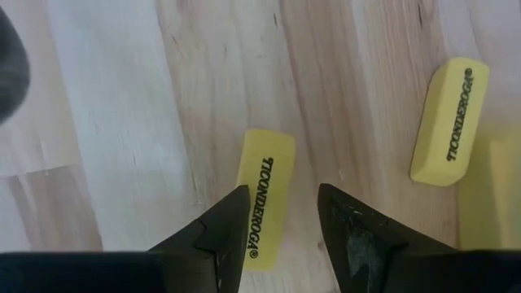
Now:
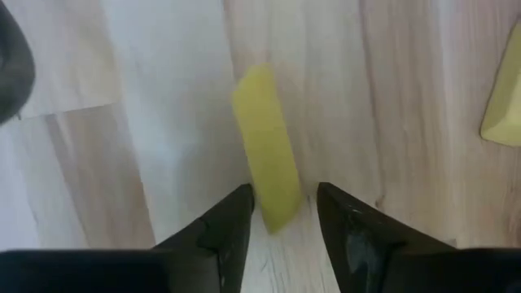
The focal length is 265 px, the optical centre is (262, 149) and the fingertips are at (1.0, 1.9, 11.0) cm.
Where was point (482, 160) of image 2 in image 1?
[414, 200]
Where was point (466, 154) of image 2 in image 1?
[399, 195]
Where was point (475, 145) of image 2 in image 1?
[406, 187]
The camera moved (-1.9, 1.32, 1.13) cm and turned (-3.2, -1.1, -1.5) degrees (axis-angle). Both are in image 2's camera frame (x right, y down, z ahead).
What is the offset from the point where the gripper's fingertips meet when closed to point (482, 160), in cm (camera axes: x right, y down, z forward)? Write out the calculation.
Same point in image 1: (414, 200)
Lens distortion: small
Without the rotation = (414, 200) rotated by (3.2, 1.1, 1.5) degrees = (418, 189)
Parallax in x = 418 - 482 = -64 px
Pixels from centre = 418 - 262 = 156 px
Depth = (focal length * move right - pixels from centre * move ahead) / parallax = (265 * (-1.9) - 156 * 1.13) / (-64) = (-503.5 - 176.28) / (-64) = -679.78 / (-64) = 10.6 cm
Right of the camera = (x - centre x) * depth / focal length = (482 - 262) * 10.6 / 265 = 8.8 cm
Down from the camera = (y - centre y) * depth / focal length = (160 - 149) * 10.6 / 265 = 0.4 cm
Offset = (right, down, depth) - fingertips = (8.8, 0.4, 10.6) - (1.0, 1.9, 11.0) = (7.8, -1.5, -0.4) cm
Between the fingers? no
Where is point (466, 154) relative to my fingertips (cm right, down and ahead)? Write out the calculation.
Same point in image 1: (399, 195)
Lens distortion: small
Without the rotation = (399, 195) rotated by (3.2, 1.1, 1.5) degrees = (403, 184)
Parallax in x = 403 - 466 = -63 px
Pixels from centre = 403 - 262 = 141 px
Depth = (focal length * move right - pixels from centre * move ahead) / parallax = (265 * (-1.9) - 141 * 1.13) / (-63) = (-503.5 - 159.33) / (-63) = -662.83 / (-63) = 10.5 cm
Right of the camera = (x - centre x) * depth / focal length = (466 - 262) * 10.5 / 265 = 8.1 cm
Down from the camera = (y - centre y) * depth / focal length = (154 - 149) * 10.5 / 265 = 0.2 cm
Offset = (right, down, depth) - fingertips = (8.1, 0.2, 10.5) - (1.0, 1.9, 11.0) = (7.1, -1.7, -0.5) cm
Between the fingers? no
